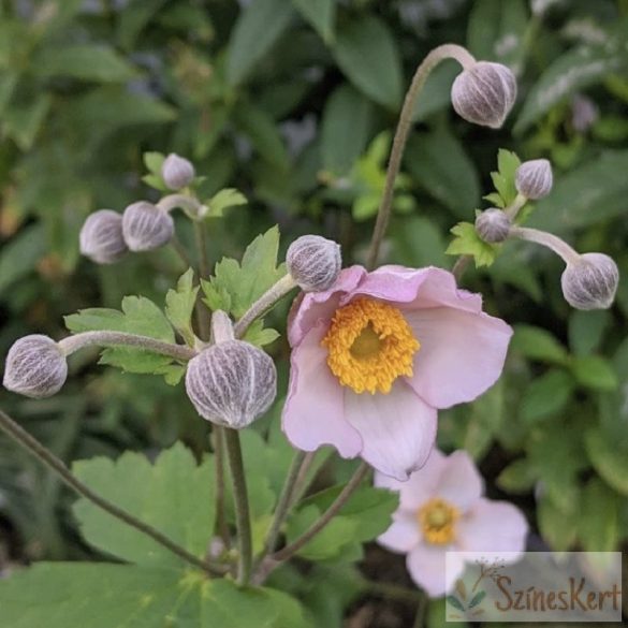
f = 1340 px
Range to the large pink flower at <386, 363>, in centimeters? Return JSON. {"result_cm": 30}
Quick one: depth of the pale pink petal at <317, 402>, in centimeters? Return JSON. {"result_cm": 29}
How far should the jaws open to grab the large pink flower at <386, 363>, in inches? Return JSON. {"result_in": 2}
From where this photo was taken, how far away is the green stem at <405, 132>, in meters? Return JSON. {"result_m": 0.31}
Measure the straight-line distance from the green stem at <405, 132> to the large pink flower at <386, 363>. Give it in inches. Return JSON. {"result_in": 2}
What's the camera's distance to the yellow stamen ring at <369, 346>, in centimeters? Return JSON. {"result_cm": 30}
